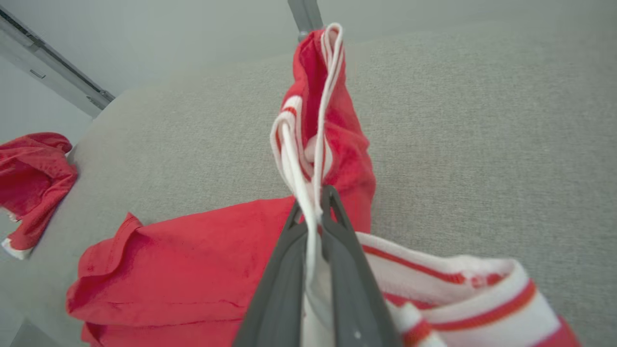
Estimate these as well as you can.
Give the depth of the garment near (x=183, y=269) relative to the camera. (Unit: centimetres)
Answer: Roughly 23.3 centimetres from the viewpoint.
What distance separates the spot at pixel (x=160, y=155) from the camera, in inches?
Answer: The camera is 14.1 inches from the spot at pixel (x=160, y=155).
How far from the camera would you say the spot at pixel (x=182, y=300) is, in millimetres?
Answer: About 218 millimetres from the camera.
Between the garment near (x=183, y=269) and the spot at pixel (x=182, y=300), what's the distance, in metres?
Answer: Roughly 0.028 metres in a straight line.
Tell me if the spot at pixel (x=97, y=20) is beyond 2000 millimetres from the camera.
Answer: No
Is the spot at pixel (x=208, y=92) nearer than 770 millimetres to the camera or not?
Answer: Yes
